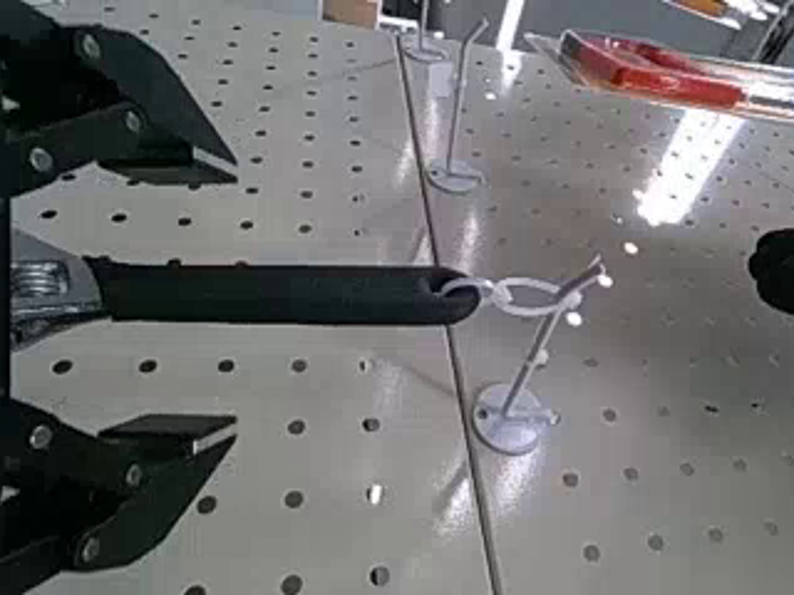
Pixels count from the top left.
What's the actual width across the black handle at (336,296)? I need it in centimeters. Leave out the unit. 1.6
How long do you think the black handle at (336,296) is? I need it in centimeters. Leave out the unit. 9.6
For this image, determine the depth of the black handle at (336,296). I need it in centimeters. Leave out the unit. 14.3
